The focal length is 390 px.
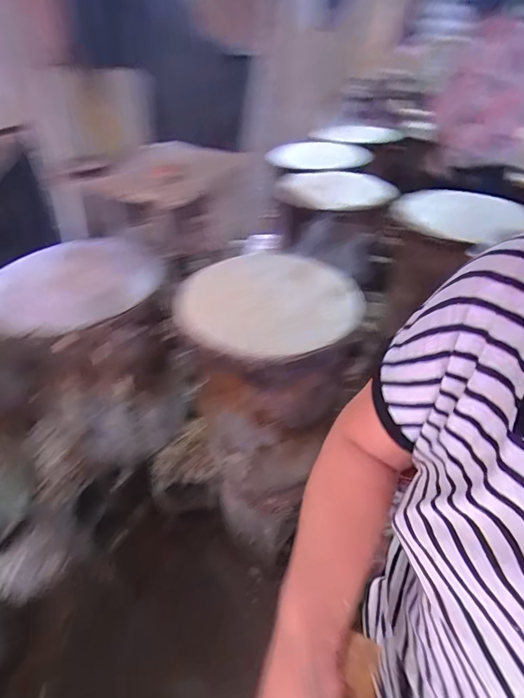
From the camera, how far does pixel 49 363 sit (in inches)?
32.99

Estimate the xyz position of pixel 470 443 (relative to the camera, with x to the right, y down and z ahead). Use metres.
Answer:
(0.134, 0.061, 0.253)

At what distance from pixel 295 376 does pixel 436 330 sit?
485 mm

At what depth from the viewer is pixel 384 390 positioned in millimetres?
340

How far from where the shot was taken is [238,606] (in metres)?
1.165

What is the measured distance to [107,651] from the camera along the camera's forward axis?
1050 millimetres

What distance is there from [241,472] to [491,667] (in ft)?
2.542

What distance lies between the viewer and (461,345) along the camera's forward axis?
0.832 ft

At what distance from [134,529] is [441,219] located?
1400 millimetres

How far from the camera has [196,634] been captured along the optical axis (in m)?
1.110

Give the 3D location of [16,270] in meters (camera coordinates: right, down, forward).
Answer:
(-0.606, -0.194, 0.970)

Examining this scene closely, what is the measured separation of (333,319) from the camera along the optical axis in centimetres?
79.2

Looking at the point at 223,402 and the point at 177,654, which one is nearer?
the point at 223,402

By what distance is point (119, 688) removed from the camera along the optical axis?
1012 millimetres

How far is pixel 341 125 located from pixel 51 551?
7.459 feet

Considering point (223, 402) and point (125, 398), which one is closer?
point (223, 402)

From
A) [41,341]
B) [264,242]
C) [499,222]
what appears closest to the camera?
[41,341]

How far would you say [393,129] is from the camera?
2046 millimetres

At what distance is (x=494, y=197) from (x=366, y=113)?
41.08 inches

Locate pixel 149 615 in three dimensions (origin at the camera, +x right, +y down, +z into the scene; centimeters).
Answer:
(-31.8, 75.5, 110.9)

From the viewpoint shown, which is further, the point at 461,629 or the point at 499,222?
the point at 499,222

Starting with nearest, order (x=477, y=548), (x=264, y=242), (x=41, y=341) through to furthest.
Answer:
(x=477, y=548), (x=41, y=341), (x=264, y=242)

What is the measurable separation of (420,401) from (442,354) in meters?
0.048
